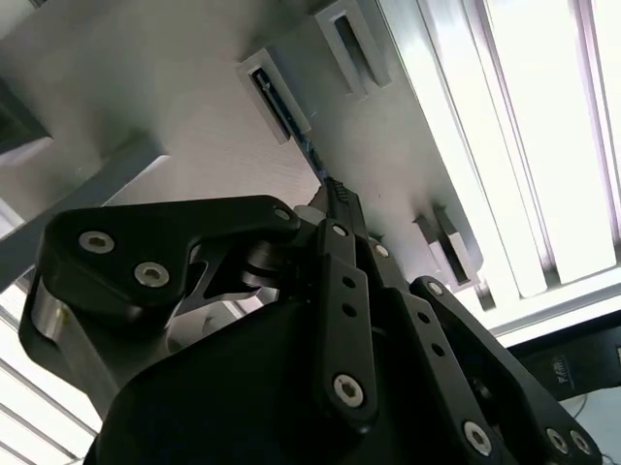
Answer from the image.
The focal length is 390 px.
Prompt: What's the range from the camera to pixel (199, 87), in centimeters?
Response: 17.0 centimeters

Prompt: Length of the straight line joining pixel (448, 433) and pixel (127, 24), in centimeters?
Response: 18.2 centimeters

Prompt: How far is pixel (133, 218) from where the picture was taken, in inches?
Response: 3.4 inches

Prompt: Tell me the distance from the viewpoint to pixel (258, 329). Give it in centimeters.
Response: 7.9 centimeters

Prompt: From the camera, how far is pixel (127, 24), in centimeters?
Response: 15.9 centimeters

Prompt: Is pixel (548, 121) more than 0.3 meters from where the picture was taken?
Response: nope

